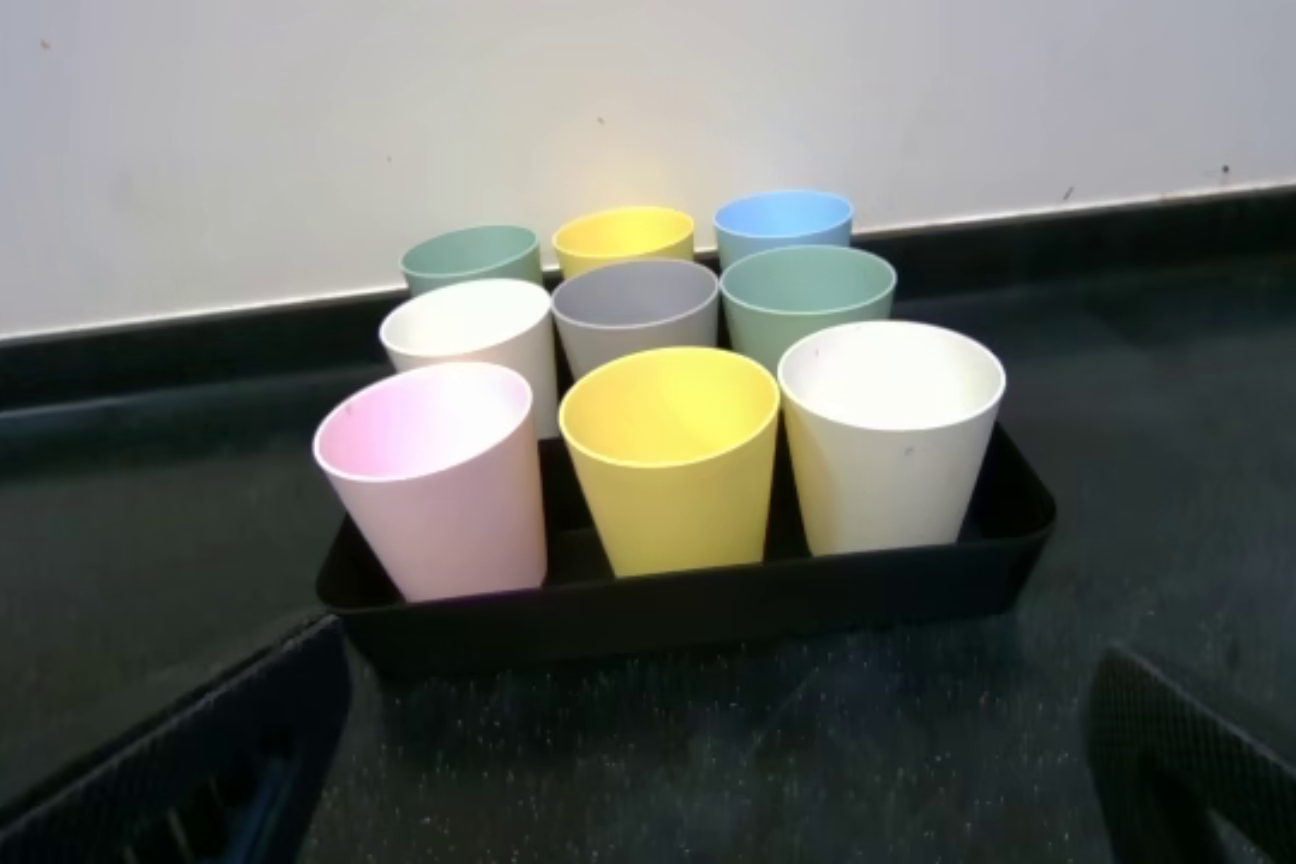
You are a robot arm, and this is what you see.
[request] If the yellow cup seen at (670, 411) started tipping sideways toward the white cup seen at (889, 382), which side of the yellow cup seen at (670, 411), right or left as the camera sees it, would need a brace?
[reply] right
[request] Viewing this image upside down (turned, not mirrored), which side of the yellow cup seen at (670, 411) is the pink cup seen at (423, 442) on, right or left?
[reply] right
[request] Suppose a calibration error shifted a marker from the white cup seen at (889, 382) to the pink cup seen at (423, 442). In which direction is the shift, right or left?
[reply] left
